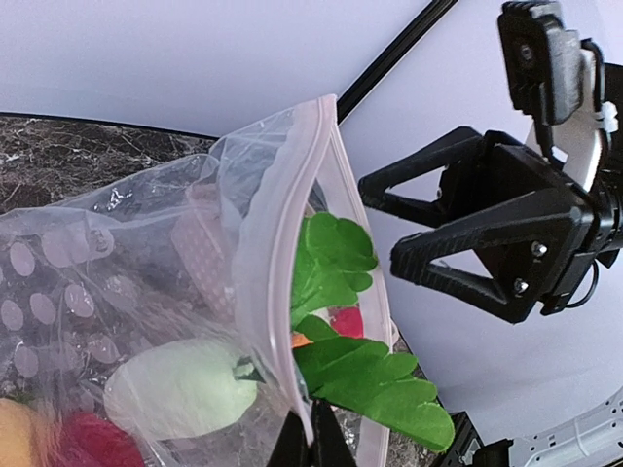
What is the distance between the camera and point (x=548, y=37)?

8.7 centimeters

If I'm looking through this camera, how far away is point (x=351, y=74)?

68.7 centimeters

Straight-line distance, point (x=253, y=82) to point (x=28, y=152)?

41.1 centimeters

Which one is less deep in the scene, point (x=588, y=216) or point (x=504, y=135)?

point (x=588, y=216)

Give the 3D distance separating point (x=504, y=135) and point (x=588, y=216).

8.5 centimeters

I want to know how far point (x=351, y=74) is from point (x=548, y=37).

66.4 centimeters

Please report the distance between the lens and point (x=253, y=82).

58.2 centimeters

